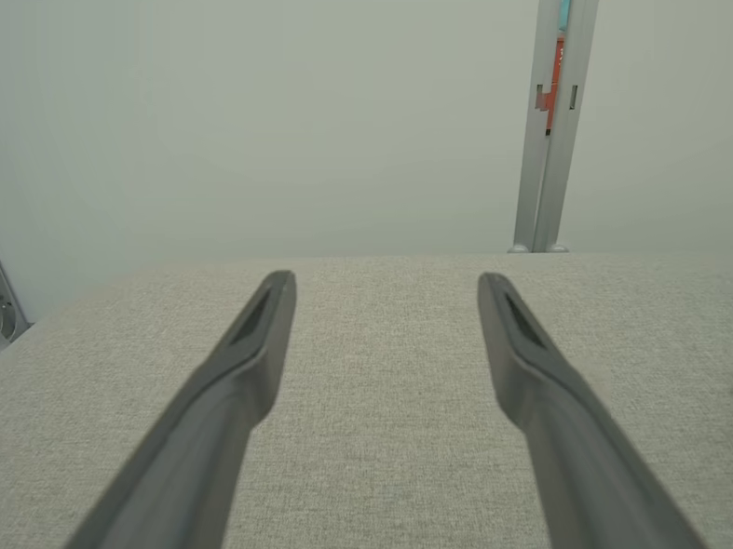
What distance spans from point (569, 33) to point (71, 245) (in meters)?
0.894

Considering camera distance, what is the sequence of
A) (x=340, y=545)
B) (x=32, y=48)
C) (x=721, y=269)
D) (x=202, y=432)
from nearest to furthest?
(x=202, y=432) → (x=340, y=545) → (x=721, y=269) → (x=32, y=48)

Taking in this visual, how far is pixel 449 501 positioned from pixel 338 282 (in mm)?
232

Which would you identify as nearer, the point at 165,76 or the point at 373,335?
the point at 373,335

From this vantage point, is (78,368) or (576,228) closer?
(78,368)

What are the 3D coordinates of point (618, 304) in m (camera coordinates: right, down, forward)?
(0.204, 0.025, 0.365)

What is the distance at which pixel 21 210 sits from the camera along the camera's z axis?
2.602 ft

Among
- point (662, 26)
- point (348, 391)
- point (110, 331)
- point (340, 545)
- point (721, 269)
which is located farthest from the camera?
point (662, 26)

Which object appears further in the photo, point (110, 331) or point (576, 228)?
point (576, 228)

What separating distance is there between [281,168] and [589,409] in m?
0.715

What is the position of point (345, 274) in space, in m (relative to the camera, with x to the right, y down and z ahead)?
(-0.020, 0.000, 0.437)

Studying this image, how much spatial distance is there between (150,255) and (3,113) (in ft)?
1.036

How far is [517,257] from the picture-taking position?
0.465 meters

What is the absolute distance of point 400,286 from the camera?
16.15 inches

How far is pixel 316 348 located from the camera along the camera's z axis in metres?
0.333

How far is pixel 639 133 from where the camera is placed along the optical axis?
2.245 ft

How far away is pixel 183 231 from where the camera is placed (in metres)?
0.801

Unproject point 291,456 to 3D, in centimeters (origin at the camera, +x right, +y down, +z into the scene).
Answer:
(-4.1, 10.1, 25.4)

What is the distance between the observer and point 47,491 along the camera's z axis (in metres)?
0.245

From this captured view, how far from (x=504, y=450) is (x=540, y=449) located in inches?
7.53

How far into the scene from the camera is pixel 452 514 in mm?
222

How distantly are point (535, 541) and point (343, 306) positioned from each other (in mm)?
221

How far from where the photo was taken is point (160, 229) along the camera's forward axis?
801mm
